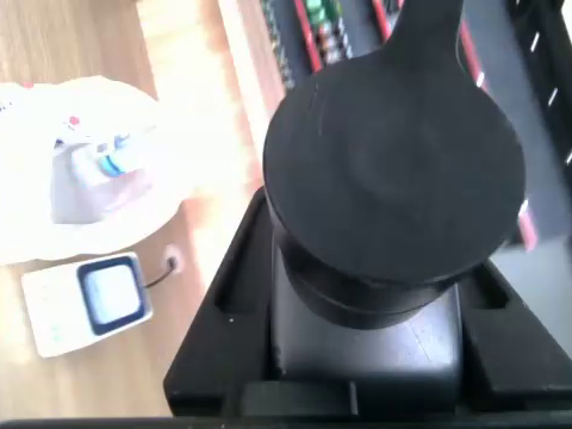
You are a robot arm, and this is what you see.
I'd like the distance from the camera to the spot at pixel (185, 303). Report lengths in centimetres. About 72.0 cm.
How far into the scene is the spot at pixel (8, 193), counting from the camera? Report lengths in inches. About 12.3 in.
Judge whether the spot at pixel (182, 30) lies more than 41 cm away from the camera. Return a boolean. True
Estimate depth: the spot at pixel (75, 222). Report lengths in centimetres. About 49.7 cm.
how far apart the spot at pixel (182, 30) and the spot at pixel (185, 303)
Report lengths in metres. About 0.551 m.
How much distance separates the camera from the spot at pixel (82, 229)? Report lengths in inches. About 17.8 in.
